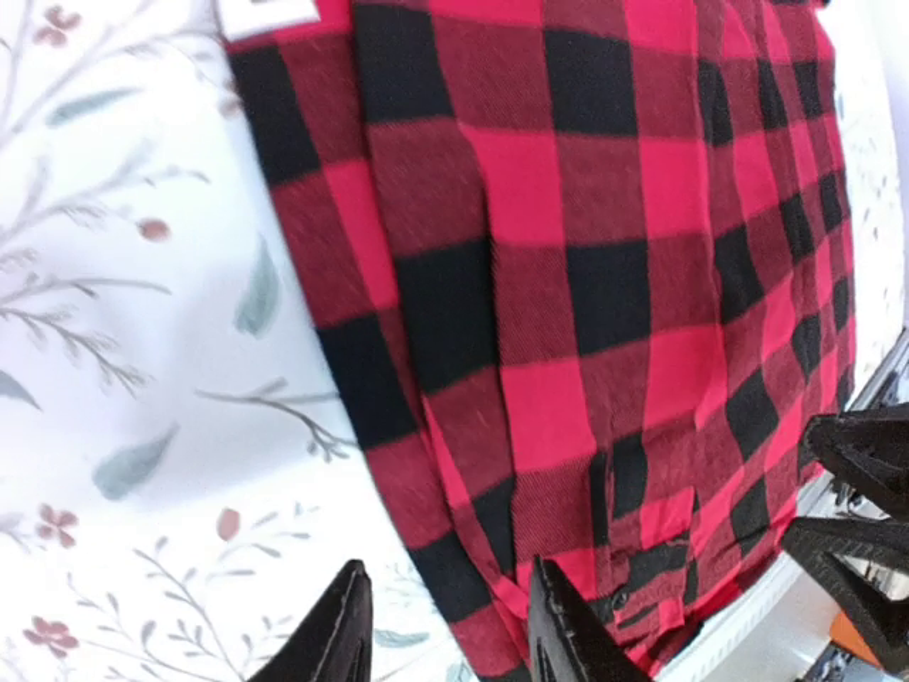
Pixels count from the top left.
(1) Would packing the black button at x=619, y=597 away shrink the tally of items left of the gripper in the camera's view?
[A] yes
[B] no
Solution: B
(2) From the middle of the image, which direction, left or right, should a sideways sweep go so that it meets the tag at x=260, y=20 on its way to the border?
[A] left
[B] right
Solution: A
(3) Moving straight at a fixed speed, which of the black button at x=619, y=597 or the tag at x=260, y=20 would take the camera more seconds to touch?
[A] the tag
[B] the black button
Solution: B
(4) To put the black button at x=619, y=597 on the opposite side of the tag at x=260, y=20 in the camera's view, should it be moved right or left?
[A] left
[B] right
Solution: A
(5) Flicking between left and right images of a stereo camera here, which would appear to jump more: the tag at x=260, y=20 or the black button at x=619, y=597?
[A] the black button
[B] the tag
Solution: B
